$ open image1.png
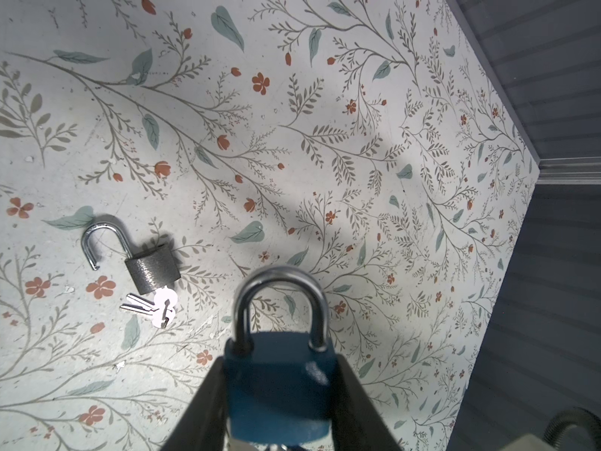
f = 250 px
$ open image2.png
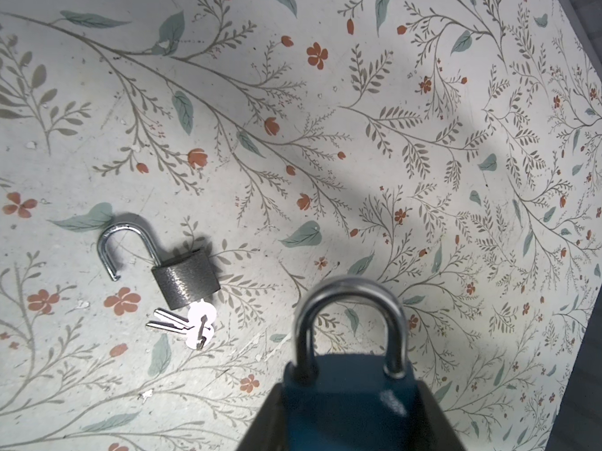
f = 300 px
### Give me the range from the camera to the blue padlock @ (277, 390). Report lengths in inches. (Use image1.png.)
3.1

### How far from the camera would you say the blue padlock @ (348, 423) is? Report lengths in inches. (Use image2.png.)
3.0

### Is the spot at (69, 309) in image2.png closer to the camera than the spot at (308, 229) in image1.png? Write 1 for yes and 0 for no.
1

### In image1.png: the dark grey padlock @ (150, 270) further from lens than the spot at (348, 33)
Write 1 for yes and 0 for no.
0

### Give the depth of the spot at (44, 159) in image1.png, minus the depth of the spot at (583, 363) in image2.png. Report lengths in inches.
-12.8

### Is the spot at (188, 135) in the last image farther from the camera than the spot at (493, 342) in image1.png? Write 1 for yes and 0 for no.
0

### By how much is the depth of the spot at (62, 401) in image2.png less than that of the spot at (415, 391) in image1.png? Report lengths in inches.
9.2

